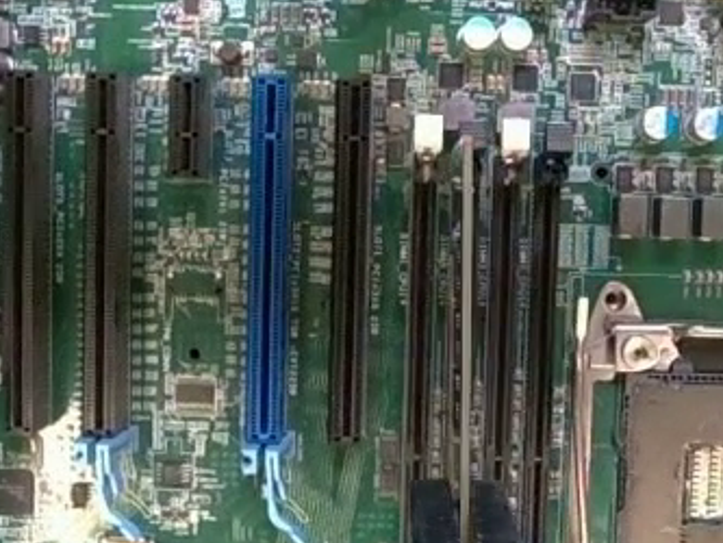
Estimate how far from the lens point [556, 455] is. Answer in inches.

Point [556, 455] sits about 8.6 inches away.

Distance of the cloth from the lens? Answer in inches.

I can't spot any cloth.

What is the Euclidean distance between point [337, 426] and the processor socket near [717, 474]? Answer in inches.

Best guess: 3.9 inches.

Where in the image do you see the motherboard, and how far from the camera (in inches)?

[176, 307], 8.6 inches

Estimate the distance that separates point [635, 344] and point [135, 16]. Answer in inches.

They're about 5.9 inches apart.

